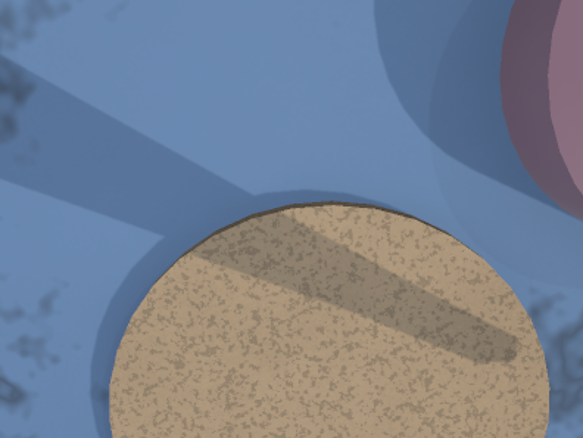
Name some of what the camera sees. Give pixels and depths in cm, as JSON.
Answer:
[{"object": "coaster", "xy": [329, 393], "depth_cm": 11.2}]

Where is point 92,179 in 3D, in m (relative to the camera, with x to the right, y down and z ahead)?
(-0.039, -0.008, 0.105)

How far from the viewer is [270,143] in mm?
104

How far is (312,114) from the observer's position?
0.10 meters

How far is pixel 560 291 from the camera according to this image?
0.11m

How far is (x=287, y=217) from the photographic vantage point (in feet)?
0.34

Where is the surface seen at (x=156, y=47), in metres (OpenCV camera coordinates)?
(-0.025, -0.032, 0.099)

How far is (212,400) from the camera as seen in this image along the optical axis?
0.11 m

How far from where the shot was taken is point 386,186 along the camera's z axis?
106 millimetres

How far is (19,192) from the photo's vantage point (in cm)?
10.5

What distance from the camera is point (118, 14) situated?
0.10 m
